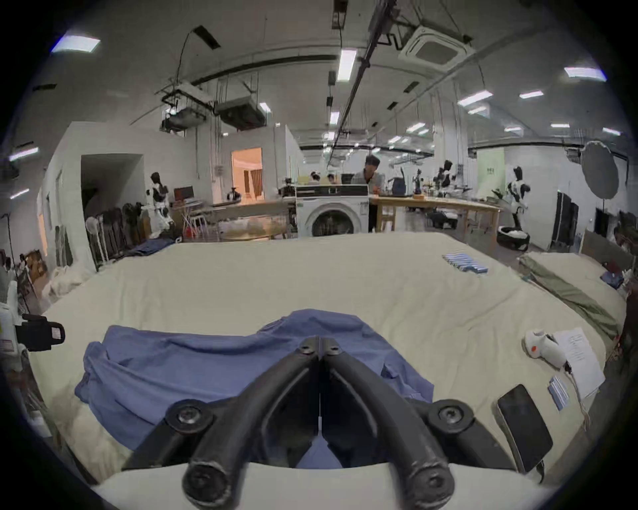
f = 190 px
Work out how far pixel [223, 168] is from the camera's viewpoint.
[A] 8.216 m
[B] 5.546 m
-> B
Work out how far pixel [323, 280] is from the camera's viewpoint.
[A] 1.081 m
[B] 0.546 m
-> B
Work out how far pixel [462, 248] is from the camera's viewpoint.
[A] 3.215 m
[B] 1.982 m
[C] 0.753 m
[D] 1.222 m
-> C
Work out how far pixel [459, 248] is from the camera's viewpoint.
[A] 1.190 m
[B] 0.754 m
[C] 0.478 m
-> B
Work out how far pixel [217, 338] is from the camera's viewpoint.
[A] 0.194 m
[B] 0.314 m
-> B
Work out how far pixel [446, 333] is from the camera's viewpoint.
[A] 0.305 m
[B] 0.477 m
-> A
